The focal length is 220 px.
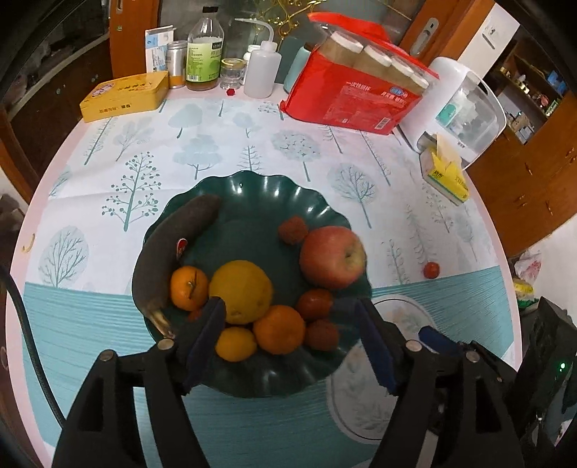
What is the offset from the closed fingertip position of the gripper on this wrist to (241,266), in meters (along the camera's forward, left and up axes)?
(0.046, 0.036, 0.017)

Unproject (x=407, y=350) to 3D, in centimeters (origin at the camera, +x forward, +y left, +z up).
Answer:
(7.0, -4.7, -4.1)

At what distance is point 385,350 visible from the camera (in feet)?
0.245

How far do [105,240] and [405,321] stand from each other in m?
0.392

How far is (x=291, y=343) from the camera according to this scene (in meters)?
0.177

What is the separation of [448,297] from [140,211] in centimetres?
47.5

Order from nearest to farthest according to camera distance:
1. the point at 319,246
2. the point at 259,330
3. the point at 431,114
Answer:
the point at 259,330
the point at 319,246
the point at 431,114

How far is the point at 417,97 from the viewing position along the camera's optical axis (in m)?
0.332

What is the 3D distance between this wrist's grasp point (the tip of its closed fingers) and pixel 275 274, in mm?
102

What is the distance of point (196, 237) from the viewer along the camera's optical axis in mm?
223

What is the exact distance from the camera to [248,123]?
1.117 feet

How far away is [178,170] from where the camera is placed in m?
0.262

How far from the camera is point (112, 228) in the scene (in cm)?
20.4

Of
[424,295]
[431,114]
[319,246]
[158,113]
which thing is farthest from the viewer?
[431,114]

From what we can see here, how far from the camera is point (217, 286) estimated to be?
16.8cm

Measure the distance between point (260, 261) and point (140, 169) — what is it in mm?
215

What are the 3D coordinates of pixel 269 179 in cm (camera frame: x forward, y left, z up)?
(26.2, 2.1, 7.9)

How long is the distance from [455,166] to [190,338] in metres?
0.576

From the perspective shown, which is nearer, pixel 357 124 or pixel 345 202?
pixel 345 202

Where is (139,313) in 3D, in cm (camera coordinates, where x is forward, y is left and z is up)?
(17.9, 14.9, -6.9)

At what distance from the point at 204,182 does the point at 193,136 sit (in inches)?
5.05

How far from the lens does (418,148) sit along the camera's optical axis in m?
0.464

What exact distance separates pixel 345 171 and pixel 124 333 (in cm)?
38.2

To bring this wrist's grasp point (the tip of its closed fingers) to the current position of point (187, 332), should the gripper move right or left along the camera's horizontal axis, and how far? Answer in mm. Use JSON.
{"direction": "left", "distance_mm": 42}

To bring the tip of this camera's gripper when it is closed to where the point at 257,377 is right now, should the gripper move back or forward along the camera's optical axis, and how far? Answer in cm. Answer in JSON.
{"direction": "forward", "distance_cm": 4.1}

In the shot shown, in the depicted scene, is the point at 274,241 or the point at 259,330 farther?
the point at 274,241

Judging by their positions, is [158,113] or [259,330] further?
[158,113]
